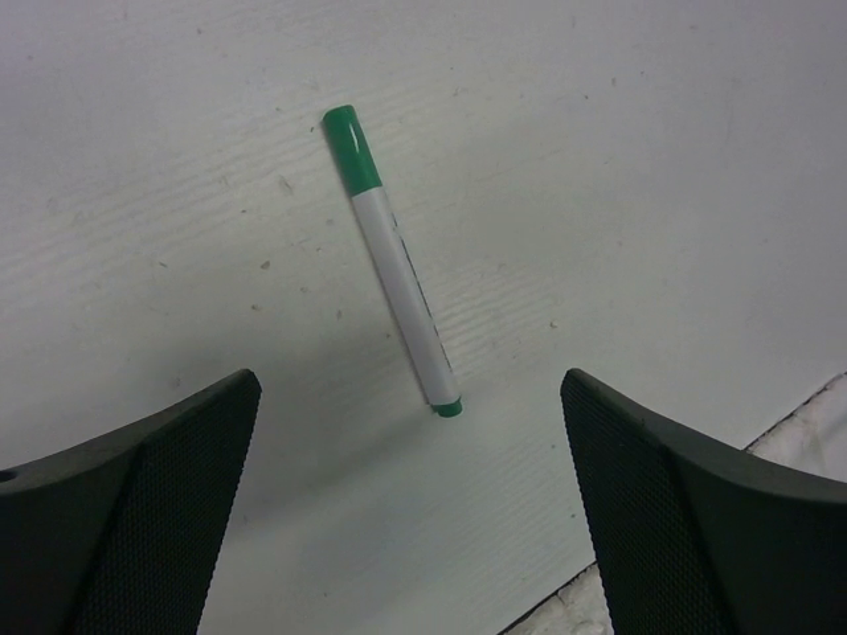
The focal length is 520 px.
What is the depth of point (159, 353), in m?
0.17
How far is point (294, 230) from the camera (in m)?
0.18
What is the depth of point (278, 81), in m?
0.18
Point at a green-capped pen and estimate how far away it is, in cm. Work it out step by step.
Pixel: (397, 286)
Opposite edges: (334, 108), (449, 417)
Apparent size = sqrt((449 - 334)**2 + (417 - 108)**2) = 330 px
True size ~ 12.3 cm
Depth = focal length * true size / apparent size = 520 * 12.3 / 330 = 19.4 cm
